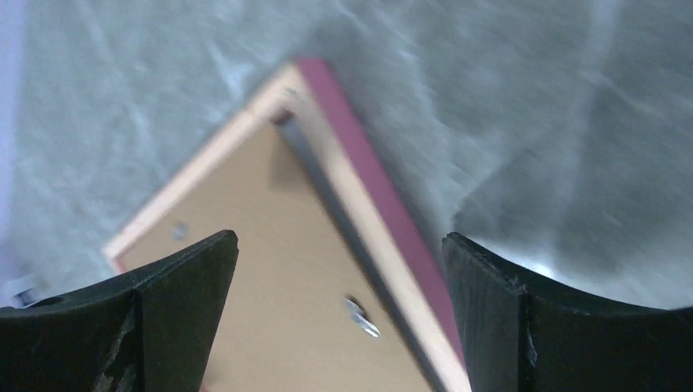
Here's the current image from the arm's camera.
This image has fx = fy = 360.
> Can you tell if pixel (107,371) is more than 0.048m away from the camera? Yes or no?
yes
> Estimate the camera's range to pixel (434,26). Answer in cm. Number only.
13.2
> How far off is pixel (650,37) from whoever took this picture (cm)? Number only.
10.1
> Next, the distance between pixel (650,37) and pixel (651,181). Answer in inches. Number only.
1.7
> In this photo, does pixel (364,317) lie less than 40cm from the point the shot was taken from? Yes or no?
yes
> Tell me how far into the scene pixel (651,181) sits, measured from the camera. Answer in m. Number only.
0.112
